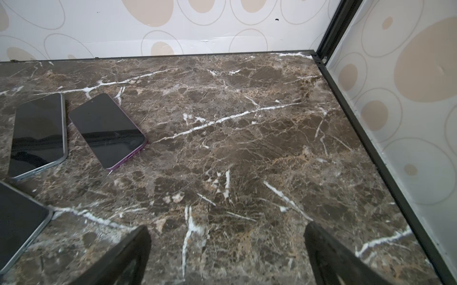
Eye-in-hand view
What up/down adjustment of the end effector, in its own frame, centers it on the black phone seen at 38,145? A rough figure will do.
0.03 meters down.

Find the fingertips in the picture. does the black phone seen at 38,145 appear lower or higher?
Higher.

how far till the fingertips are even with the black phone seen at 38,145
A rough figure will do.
Approx. 0.16 meters.

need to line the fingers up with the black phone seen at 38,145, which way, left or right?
Left.

